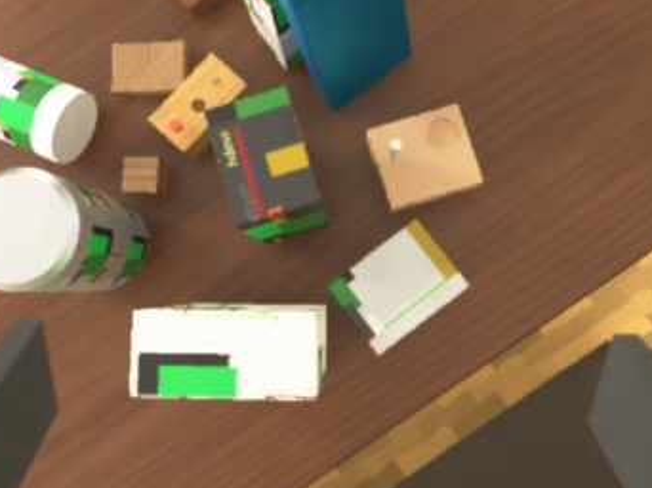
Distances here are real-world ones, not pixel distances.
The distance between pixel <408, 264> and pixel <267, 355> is 13.6 centimetres.
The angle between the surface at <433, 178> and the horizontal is 0°.
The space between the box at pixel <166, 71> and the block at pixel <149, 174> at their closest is 5.1 centimetres.
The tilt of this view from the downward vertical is 4°.
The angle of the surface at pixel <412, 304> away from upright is 90°.
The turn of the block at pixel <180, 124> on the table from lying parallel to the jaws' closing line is 49°.
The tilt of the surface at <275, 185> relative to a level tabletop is 0°.
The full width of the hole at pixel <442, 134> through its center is 2.2 centimetres.
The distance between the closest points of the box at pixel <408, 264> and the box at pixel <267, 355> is 0.9 centimetres.
